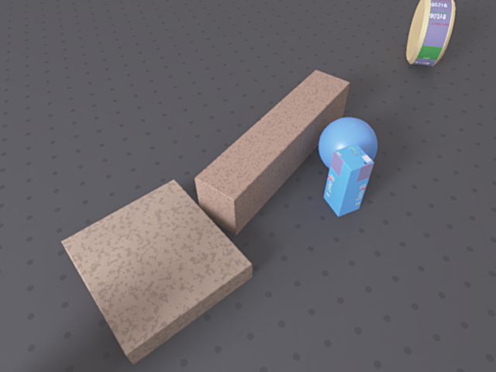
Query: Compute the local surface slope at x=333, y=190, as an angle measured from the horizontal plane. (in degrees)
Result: 90°
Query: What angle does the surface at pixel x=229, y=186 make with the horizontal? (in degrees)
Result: 0°
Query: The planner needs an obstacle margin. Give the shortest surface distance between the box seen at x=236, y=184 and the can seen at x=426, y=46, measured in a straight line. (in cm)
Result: 13.7 centimetres
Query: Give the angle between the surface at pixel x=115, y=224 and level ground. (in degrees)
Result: 0°
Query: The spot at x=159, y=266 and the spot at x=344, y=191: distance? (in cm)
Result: 16.9 centimetres
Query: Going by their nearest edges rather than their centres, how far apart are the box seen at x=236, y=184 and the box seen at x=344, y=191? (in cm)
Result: 4.2 centimetres
